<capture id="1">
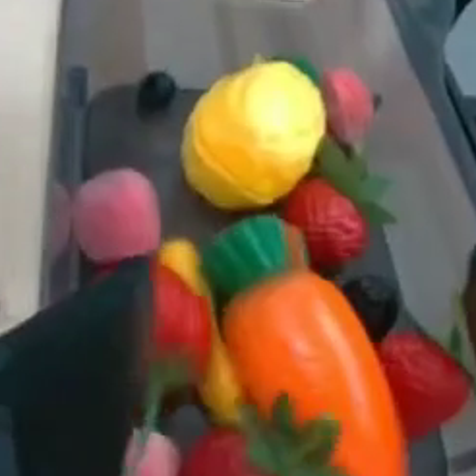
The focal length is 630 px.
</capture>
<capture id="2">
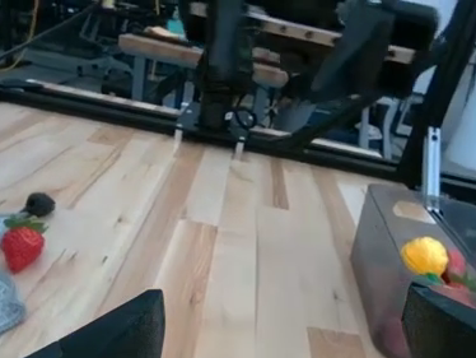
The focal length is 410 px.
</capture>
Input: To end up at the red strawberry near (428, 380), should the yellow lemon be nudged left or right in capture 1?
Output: Right.
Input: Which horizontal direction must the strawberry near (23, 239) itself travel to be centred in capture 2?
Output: Right.
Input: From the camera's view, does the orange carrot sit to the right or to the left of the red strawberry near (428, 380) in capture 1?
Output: Left.
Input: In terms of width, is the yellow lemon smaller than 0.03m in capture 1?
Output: Nope.
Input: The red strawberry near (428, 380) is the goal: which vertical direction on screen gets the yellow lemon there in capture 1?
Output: Down.
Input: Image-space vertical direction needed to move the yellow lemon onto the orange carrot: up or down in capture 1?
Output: Down.
